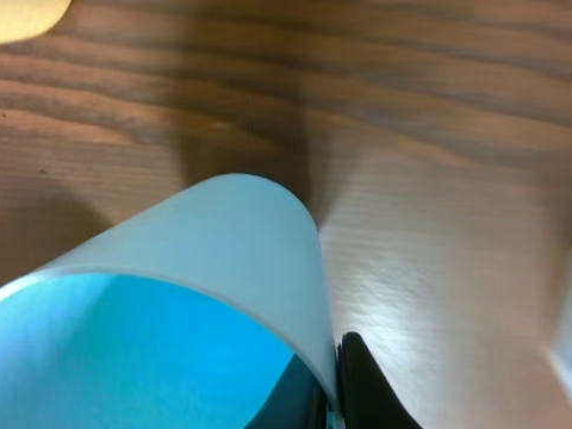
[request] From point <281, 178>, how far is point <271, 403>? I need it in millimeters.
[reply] about 107 mm
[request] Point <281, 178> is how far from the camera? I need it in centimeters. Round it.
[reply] about 16 cm
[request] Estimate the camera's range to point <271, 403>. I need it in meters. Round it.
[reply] about 0.06 m
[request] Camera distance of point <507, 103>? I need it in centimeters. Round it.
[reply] about 14 cm
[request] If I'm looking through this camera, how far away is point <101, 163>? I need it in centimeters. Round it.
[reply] about 17 cm
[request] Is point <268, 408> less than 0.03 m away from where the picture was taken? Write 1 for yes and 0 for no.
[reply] 0
